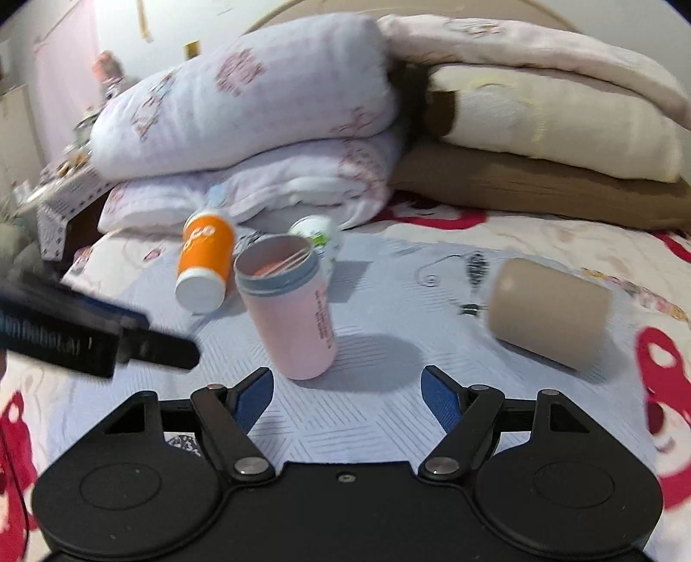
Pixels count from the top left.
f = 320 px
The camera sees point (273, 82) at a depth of 35 centimetres.
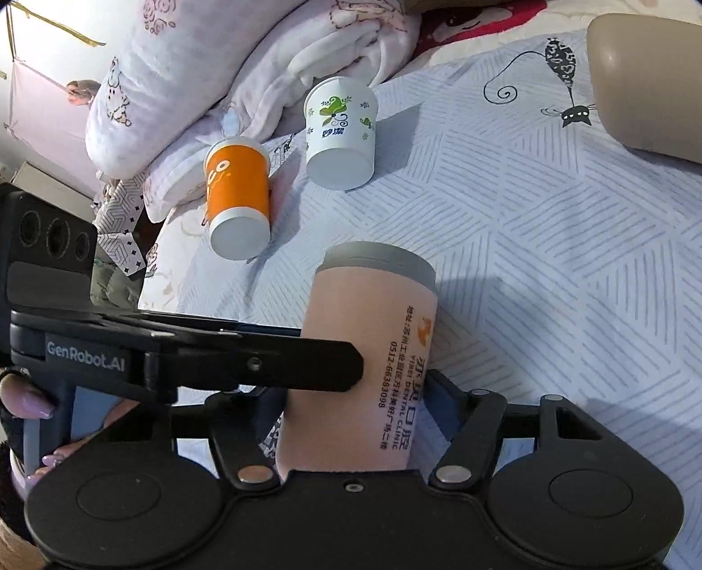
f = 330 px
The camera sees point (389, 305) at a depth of 11 centimetres.
